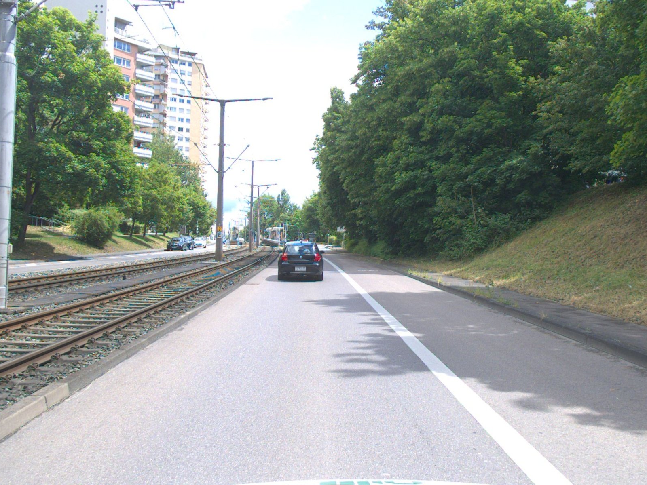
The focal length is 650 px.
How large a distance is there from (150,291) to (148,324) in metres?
7.52

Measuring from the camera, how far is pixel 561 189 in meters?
32.4

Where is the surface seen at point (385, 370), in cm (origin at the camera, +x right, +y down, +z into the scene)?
(75, 147, 788)

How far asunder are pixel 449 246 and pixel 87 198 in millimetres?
26190

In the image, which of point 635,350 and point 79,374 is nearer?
point 79,374

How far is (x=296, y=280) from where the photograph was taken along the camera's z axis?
2475cm

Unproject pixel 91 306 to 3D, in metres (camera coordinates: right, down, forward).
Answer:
(-4.94, 1.29, 14.04)

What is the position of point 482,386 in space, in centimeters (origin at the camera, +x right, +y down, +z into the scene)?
(170, 148, 698)

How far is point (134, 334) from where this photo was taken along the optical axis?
34.7ft

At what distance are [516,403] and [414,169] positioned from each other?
106ft

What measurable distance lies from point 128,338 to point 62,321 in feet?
9.45

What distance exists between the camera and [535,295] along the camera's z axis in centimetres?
1724

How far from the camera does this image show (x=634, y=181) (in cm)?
2581

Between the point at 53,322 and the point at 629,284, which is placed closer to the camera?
the point at 53,322

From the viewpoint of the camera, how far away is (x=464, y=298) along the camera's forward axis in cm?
1789

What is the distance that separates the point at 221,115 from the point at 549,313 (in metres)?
33.3

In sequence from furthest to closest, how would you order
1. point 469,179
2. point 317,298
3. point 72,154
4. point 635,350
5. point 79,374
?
point 72,154, point 469,179, point 317,298, point 635,350, point 79,374

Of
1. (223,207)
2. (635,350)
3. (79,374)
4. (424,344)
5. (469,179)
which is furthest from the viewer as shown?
(223,207)

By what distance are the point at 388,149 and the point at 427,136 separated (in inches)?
340

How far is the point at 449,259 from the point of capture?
33926 millimetres

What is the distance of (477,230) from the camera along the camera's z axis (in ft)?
101

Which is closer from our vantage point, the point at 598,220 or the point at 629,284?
the point at 629,284

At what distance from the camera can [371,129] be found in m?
40.5
